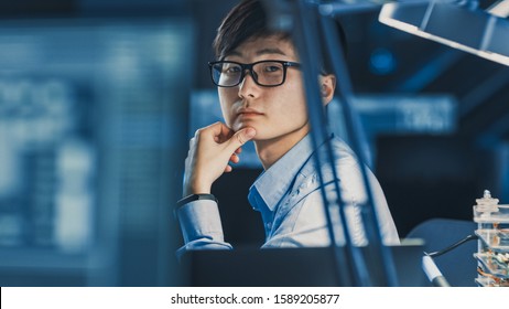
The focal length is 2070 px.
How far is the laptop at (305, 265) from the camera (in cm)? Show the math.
Endpoints: (187, 265), (420, 265)
Actual size ≈ 32.6 cm
Apparent size = 420 - 187 = 233 px
Distance = focal length * actual size / apparent size = 2070 * 32.6 / 233 = 289.6 cm
